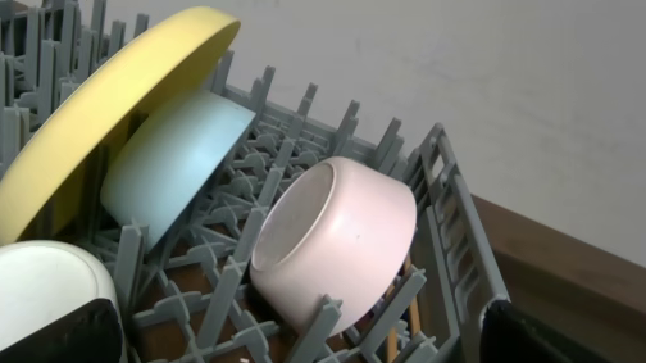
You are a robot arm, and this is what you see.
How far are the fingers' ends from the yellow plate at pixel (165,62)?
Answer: I estimate 12.6 centimetres.
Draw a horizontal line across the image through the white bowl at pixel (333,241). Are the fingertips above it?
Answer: No.
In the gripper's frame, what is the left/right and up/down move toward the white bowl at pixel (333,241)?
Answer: Go 2.1 centimetres right and 5.7 centimetres down.
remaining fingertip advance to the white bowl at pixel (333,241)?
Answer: Looks like 11.5 centimetres.
